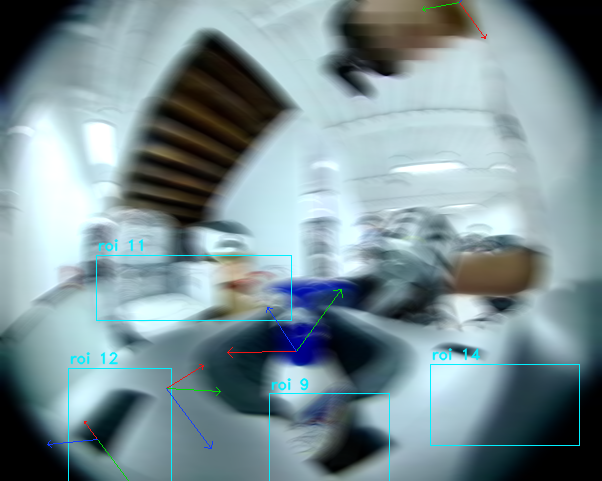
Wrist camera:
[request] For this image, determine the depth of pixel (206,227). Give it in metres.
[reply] 1.23
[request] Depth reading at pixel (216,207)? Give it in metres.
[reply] 2.11
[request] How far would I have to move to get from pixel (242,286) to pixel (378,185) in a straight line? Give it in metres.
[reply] 3.72
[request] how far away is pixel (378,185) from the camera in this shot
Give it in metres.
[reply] 3.26
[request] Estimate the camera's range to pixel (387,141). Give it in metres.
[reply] 1.95
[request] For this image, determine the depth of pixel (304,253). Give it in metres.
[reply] 1.30
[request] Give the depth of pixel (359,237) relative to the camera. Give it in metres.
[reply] 4.42
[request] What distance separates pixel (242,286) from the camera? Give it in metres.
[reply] 1.12
